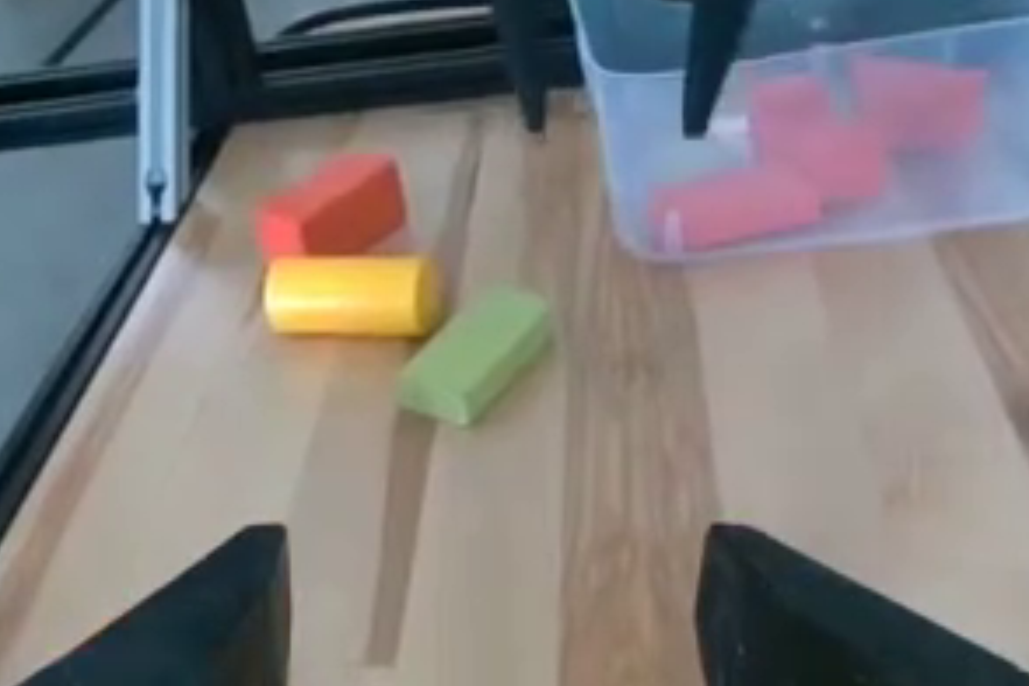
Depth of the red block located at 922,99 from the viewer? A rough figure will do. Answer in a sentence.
Seen from the camera, the red block located at 922,99 lies at a depth of 15 inches.
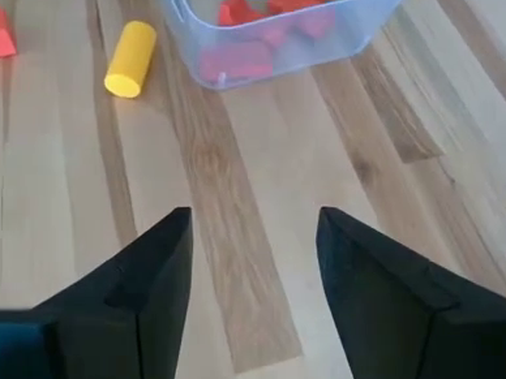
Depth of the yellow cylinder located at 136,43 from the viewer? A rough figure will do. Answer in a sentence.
Seen from the camera, the yellow cylinder located at 136,43 lies at a depth of 14 inches.
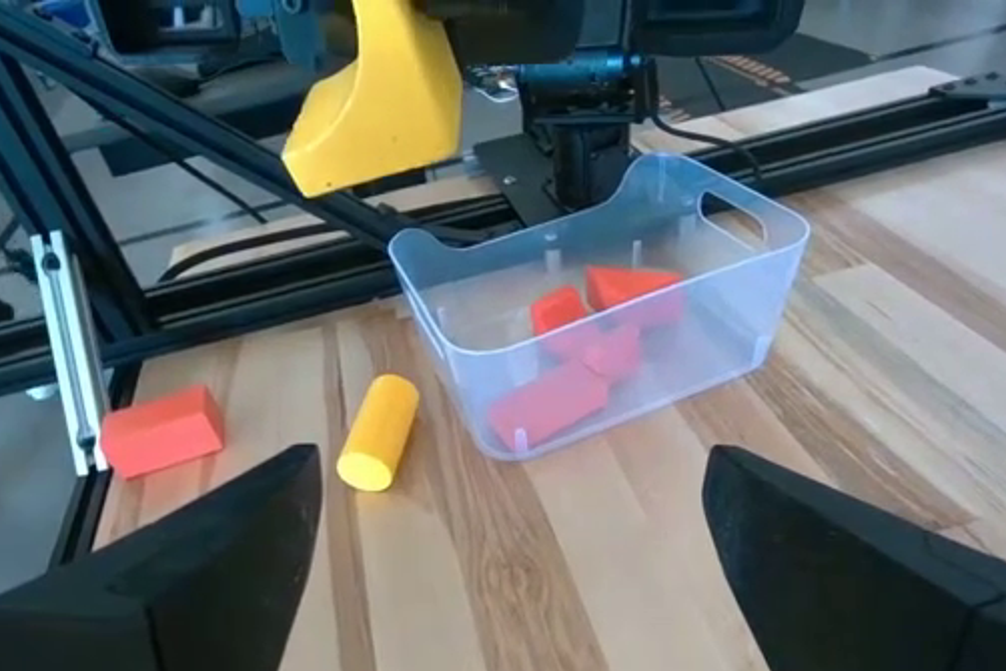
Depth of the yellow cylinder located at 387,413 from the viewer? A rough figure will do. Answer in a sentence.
Seen from the camera, the yellow cylinder located at 387,413 lies at a depth of 14 inches.
